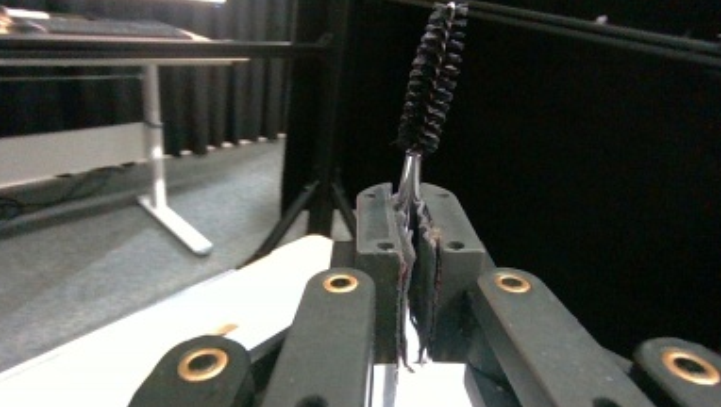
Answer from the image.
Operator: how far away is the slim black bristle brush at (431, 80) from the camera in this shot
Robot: About 0.3 ft.
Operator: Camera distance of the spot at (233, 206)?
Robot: About 6.3 ft.
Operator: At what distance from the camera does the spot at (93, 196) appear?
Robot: About 5.9 ft.
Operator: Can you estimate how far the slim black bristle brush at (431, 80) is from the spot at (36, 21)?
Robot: About 4.4 ft.
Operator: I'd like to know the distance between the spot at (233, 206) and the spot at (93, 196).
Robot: About 1.9 ft.
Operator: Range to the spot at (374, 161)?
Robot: About 4.6 ft.
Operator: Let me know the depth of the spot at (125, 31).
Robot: About 3.8 ft.
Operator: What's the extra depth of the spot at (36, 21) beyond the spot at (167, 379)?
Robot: About 3.2 ft.
